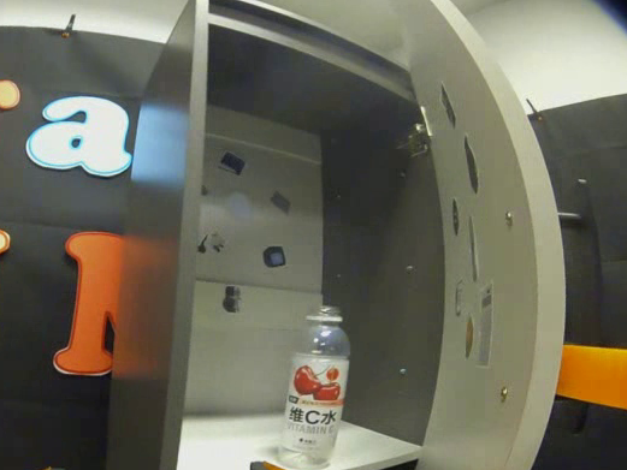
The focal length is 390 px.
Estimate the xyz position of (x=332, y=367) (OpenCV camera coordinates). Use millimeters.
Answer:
(27, 149, 377)

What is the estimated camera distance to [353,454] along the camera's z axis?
0.404 metres

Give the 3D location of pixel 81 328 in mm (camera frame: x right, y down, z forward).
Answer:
(-406, 187, 570)

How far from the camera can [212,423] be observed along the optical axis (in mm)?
494

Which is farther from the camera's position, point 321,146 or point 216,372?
point 321,146

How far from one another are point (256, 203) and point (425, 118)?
0.344 metres

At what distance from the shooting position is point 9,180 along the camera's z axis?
0.573 metres

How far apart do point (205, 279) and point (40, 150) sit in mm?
478

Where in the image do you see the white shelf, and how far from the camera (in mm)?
(230, 456), 358 mm

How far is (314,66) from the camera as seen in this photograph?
53.0 centimetres

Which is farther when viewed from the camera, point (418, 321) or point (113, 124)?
point (113, 124)

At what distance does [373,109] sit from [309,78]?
5.61 inches

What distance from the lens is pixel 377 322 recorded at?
1.957 ft

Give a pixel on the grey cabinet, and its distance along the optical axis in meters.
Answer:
(158, 341), 0.284 meters

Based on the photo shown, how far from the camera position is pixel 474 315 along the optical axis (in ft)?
1.449

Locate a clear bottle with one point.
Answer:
(314, 390)

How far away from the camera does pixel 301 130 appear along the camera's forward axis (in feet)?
2.623

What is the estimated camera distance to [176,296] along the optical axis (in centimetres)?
26.5

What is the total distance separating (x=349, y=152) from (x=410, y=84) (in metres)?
0.205

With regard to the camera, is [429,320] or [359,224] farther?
[359,224]
